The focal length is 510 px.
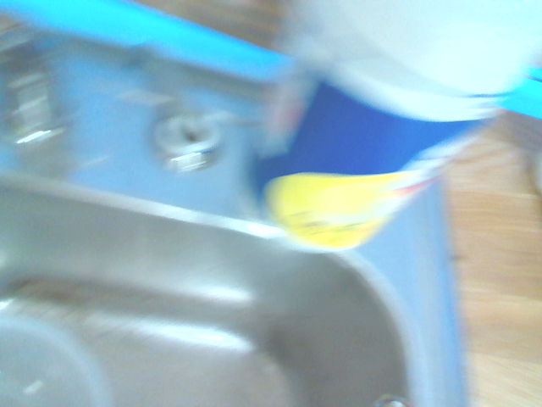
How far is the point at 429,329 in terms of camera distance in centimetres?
35.4

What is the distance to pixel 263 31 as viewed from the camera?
1.372 ft

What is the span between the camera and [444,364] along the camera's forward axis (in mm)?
346

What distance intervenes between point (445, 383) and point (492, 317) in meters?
0.07

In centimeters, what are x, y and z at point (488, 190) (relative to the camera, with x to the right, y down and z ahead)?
(17.8, -0.7, 42.6)

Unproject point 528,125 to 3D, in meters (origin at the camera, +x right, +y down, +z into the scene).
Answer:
(0.232, -0.067, 0.471)

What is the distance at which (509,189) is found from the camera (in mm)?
433

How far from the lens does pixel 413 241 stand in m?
0.38

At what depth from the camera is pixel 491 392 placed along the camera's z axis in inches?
13.77

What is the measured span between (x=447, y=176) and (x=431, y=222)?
0.166ft

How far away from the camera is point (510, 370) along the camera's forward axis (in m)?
0.36

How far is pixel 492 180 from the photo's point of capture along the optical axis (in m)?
0.43

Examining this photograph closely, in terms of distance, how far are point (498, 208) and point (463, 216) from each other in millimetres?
35

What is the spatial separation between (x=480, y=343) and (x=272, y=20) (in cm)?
29.5

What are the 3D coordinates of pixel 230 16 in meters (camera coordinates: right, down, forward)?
(-0.033, -0.146, 0.415)

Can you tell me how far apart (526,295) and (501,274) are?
2.4 cm

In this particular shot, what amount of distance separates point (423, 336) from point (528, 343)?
0.09 m

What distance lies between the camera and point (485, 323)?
372 mm
